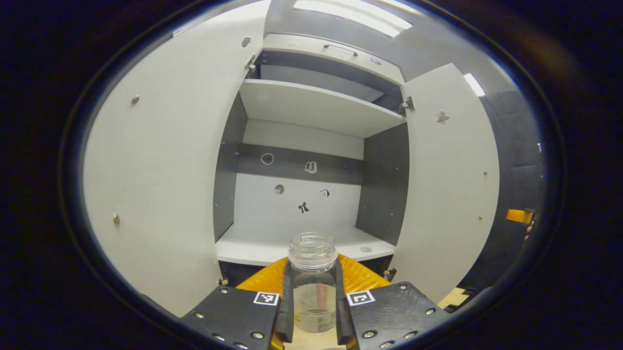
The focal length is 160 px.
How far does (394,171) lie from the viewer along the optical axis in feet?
1.509

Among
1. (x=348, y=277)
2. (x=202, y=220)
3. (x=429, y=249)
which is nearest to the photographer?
(x=348, y=277)

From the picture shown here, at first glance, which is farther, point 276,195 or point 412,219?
point 276,195

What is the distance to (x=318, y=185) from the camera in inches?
23.75

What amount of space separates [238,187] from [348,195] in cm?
44.3

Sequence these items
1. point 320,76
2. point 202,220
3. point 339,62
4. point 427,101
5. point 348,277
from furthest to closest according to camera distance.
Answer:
point 320,76
point 339,62
point 427,101
point 202,220
point 348,277

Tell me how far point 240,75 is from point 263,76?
0.948 feet

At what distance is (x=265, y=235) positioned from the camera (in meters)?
0.456

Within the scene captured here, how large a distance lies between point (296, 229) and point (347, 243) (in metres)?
0.208

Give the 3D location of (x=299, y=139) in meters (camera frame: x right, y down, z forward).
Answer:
(-0.044, -0.168, 0.588)

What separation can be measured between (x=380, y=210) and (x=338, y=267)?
1.524ft

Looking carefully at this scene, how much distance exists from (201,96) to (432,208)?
1.694 feet

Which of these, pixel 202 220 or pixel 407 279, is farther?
pixel 407 279

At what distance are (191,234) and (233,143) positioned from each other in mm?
332

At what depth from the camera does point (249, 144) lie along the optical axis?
53.6 cm

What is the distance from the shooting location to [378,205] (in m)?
0.521

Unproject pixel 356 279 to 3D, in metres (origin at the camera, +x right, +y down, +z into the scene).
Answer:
(0.032, 0.082, 0.084)

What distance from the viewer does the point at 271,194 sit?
1.821ft

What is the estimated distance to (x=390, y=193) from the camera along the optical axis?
1.539 ft

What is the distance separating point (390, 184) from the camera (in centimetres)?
47.4

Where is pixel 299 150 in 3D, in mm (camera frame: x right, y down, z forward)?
(-42, -117, 587)

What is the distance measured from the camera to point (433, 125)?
0.968 feet
